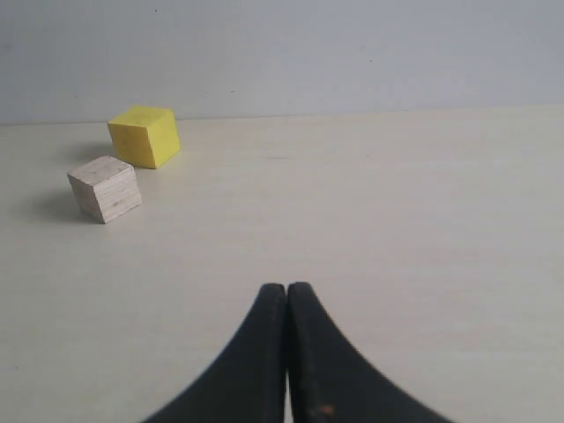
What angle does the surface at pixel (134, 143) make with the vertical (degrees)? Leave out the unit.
0

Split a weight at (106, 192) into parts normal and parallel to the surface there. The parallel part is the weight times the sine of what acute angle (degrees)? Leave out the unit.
89

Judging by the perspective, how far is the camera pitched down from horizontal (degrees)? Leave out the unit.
36

